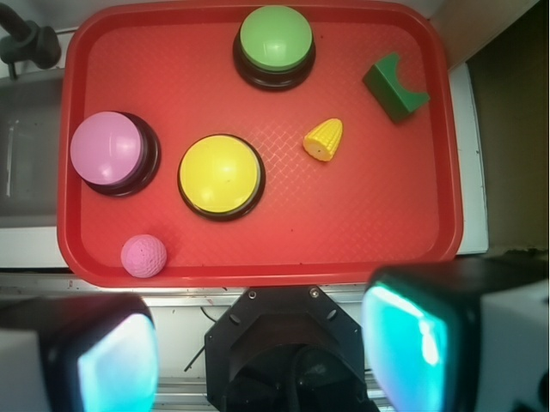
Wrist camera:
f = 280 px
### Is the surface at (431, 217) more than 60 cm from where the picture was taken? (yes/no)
no

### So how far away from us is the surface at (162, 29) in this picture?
roughly 30.0 cm

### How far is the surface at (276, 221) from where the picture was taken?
roughly 28.9 cm

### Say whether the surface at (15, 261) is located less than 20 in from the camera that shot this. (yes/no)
yes

